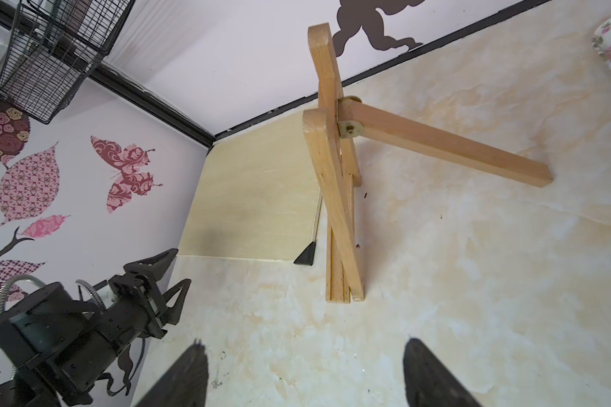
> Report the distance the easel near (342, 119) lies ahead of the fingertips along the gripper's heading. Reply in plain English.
Measured along the approach axis, the fingertips are short of the easel near (342, 119) by 14.3 centimetres.
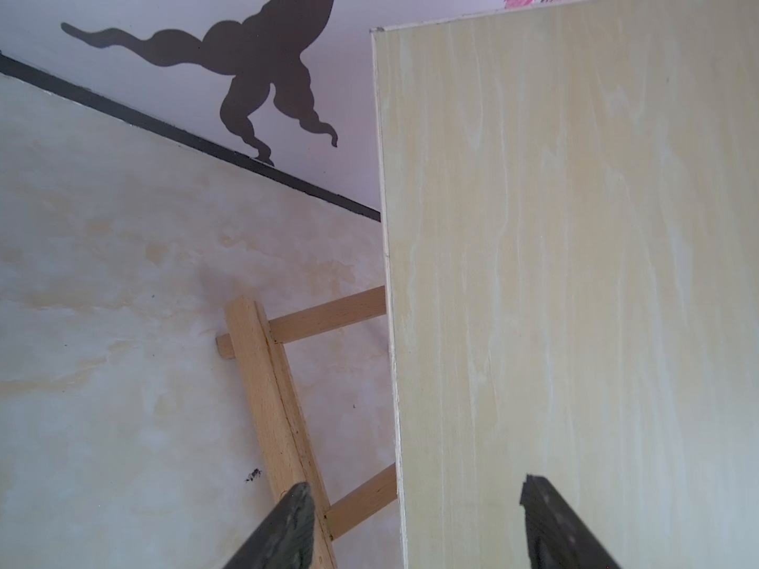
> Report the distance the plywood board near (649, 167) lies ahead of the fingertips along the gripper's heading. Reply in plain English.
Measured along the approach axis, the fingertips are short of the plywood board near (649, 167) by 12.0 centimetres.
